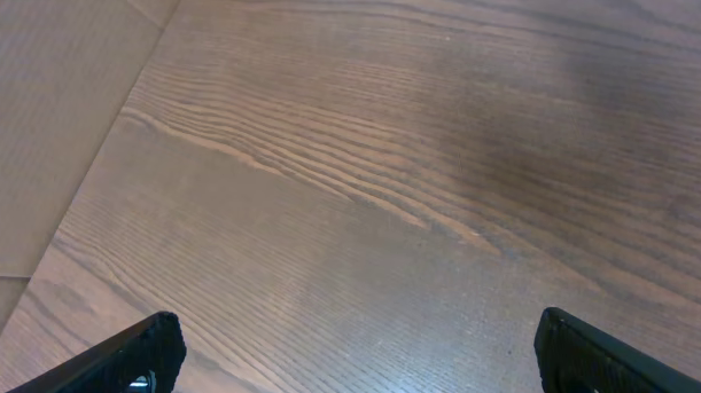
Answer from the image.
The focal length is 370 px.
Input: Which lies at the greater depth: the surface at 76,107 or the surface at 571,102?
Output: The surface at 76,107
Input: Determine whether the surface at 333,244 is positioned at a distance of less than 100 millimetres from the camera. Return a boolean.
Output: False
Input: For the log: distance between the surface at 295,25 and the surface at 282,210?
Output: 222 millimetres
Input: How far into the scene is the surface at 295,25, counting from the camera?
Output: 434 millimetres
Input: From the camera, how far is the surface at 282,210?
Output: 370 millimetres
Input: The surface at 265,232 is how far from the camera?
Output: 370 millimetres
